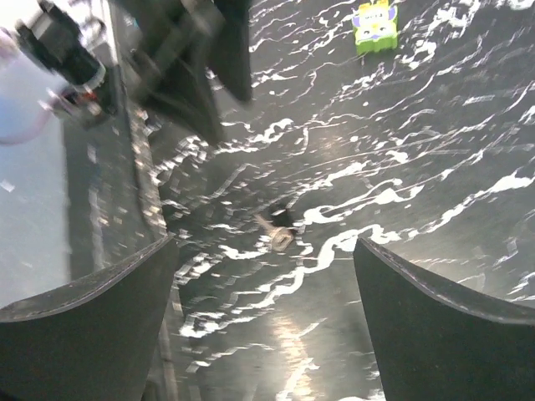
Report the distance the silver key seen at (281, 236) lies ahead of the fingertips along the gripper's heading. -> About 0.124 m
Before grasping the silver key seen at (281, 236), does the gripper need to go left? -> No
